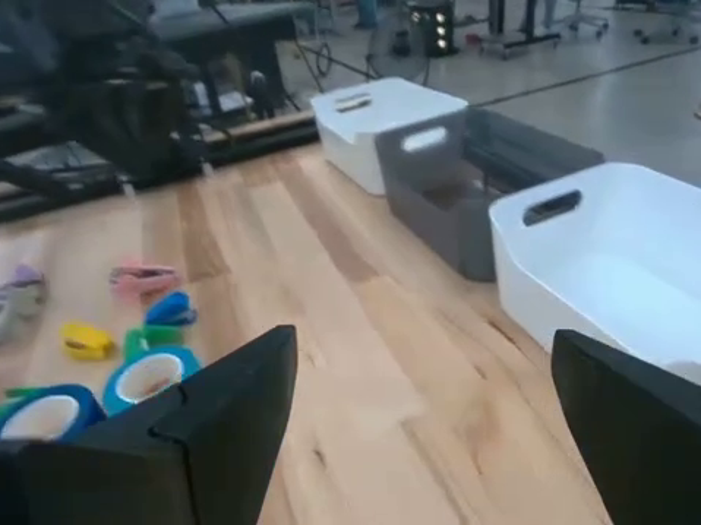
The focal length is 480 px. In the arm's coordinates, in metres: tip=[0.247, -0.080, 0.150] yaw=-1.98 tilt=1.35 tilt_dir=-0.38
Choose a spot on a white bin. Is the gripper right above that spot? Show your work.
White bin: at (646, 263)
Where the gripper would land: below the picture
Offset right in the picture ≈ 0.185 m
Offset up in the picture ≈ 0.239 m
Picture right, in the arm's axes = (cos(yaw), sin(yaw)) = (cos(-1.98), sin(-1.98)) = (-0.398, -0.917)
Picture up, in the arm's axes = (-sin(yaw), cos(yaw)) = (0.917, -0.398)
Move = offset right · picture right + offset up · picture up = 0.185 · (-0.398, -0.917) + 0.239 · (0.917, -0.398) = (0.146, -0.265) m
Goal = tip + move = (0.247, -0.080) + (0.146, -0.265) = (0.393, -0.345) m
Distance to move = √(0.146² + (-0.265)²) = 0.303 m
Lined up (within 0.02 m)? 0.303 ≥ 0.02, so no
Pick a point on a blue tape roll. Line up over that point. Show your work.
Blue tape roll: at (164, 364)
Where the gripper would land: below the picture
Offset right in the picture ≈ -0.179 m
Offset up in the picture ≈ 0.157 m
Picture right, in the arm's axes = (cos(yaw), sin(yaw)) = (cos(-1.98), sin(-1.98)) = (-0.398, -0.917)
Picture up, in the arm's axes = (-sin(yaw), cos(yaw)) = (0.917, -0.398)
Move = offset right · picture right + offset up · picture up = -0.179 · (-0.398, -0.917) + 0.157 · (0.917, -0.398) = (0.215, 0.102) m
Goal = tip + move = (0.247, -0.080) + (0.215, 0.102) = (0.462, 0.022) m
Distance to move = √(0.215² + 0.102²) = 0.238 m
Lined up before the move (within 0.02 m)? 0.238 ≥ 0.02, so no
